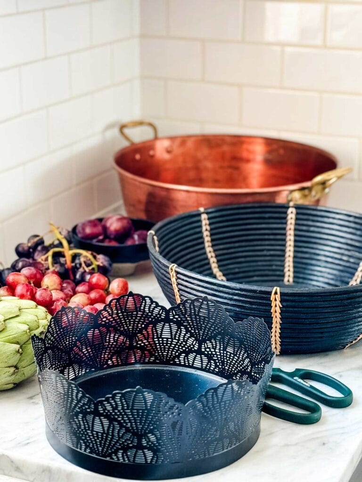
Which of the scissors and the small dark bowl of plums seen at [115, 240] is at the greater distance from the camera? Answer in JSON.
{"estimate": "small dark bowl of plums"}
